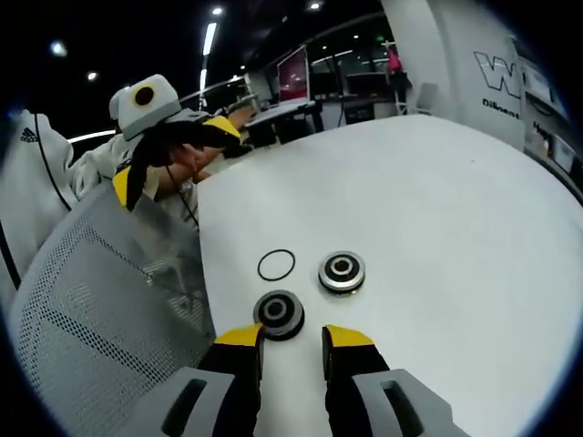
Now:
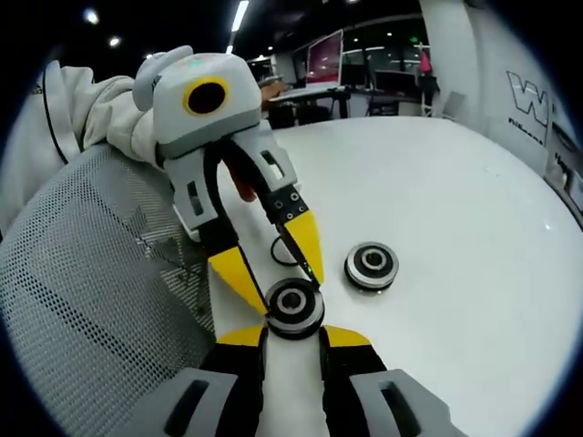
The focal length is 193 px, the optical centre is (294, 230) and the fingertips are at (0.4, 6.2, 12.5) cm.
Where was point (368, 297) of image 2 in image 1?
[342, 298]
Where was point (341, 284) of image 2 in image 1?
[317, 291]
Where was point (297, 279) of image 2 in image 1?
[279, 291]
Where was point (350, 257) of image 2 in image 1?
[321, 267]
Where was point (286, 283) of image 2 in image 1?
[270, 295]
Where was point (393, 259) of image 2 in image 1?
[359, 263]
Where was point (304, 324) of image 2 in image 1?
[287, 327]
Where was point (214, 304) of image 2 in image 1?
[213, 313]
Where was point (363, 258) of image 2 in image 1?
[332, 266]
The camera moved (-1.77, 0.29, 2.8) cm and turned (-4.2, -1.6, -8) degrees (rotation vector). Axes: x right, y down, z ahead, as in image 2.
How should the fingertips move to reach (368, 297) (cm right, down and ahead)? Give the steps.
Same point in image 1: (342, 298)
Lens distortion: too large to triangulate
Depth ~ 13.6 cm
Right of the camera ~ 5.8 cm
Down from the camera ~ 5.2 cm
Offset = (right, down, depth) - fingertips = (5.8, 5.2, 13.6) - (0.4, 6.2, 12.5) = (5.4, -1.0, 1.1) cm
Between the fingers? no
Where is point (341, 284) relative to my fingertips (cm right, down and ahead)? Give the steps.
Same point in image 1: (317, 291)
Lens distortion: small
Corrected for the turn = (317, 291) rotated by (4.2, 1.6, 8) degrees = (314, 279)
Shift in x = 314 - 341 = -27 px
Pixels from centre = 314 - 294 = 20 px
Depth = (focal length * move right - pixels from centre * move ahead) / shift = (193 * (-1.77) - 20 * 2.8) / (-27) = (-341.61 - 56) / (-27) = -397.61 / (-27) = 14.7 cm
Right of the camera ~ 3.8 cm
Down from the camera ~ 4.3 cm
Offset = (right, down, depth) - fingertips = (3.8, 4.3, 14.7) - (0.4, 6.2, 12.5) = (3.4, -1.9, 2.2) cm
Between the fingers? no
